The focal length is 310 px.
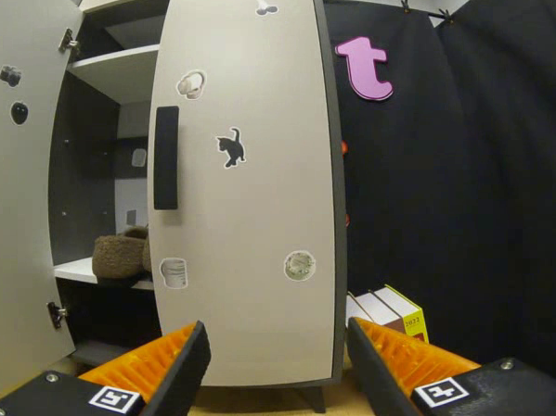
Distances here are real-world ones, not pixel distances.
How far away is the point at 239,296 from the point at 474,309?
85.3cm

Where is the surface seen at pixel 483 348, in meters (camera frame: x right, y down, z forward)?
(0.678, 0.552, 0.705)

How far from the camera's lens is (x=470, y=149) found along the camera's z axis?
33.13 inches

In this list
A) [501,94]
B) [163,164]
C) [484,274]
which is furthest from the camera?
[484,274]

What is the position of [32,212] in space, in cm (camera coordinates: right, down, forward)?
(-42.5, 2.1, 38.7)

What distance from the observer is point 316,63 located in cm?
39.3

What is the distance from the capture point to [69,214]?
50.6 cm

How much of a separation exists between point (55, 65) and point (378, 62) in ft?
3.17

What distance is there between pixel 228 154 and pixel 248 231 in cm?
12.0

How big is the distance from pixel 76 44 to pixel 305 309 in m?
0.70

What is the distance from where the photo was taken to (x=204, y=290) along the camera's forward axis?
39.1 cm

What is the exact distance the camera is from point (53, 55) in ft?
1.20

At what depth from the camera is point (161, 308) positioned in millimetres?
392

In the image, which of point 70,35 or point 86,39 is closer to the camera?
point 70,35

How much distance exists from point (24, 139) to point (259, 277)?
0.46m

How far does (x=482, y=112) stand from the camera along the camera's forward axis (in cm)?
76.9

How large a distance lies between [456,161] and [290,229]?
2.488 feet

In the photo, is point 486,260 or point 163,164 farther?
point 486,260

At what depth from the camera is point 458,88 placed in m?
0.86

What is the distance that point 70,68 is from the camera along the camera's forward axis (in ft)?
1.42

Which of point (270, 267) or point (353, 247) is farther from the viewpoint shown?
point (353, 247)

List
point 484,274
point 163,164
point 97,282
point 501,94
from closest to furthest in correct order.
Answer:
point 163,164 < point 97,282 < point 501,94 < point 484,274

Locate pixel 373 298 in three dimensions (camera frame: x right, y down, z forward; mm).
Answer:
(195, 214, 561)
